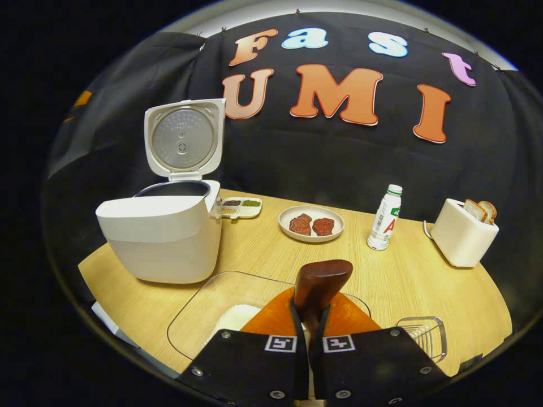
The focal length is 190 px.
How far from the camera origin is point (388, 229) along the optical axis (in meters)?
0.357

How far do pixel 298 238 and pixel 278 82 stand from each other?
74.1cm

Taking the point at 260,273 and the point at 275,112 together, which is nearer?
the point at 260,273

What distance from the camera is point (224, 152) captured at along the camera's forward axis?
0.915 meters

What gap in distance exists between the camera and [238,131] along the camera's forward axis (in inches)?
32.49

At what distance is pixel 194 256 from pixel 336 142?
67.0 cm

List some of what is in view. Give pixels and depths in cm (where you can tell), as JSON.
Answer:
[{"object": "dark wooden spoon", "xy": [320, 279], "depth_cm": 8.5}, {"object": "clear container", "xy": [199, 305]}, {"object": "wooden table", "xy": [431, 293], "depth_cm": 21.1}, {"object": "white rice cooker", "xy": [159, 243], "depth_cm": 22.6}, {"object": "white bottle", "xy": [386, 217], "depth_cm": 35.4}, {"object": "small divided sauce dish", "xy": [238, 208], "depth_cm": 64.0}]

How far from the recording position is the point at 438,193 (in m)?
0.533

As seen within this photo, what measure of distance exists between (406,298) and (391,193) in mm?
268

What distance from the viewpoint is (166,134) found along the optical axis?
380 millimetres

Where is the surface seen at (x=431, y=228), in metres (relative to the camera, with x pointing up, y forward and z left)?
(-0.105, 0.459, -0.578)

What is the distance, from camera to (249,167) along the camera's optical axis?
888 mm

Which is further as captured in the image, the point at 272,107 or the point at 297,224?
the point at 272,107

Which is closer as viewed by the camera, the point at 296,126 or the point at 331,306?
the point at 331,306

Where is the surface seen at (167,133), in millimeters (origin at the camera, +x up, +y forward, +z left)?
(203, 377, 281)

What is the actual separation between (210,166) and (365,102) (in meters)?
0.625

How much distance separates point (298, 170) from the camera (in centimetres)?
78.7

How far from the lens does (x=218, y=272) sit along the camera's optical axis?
0.340 metres
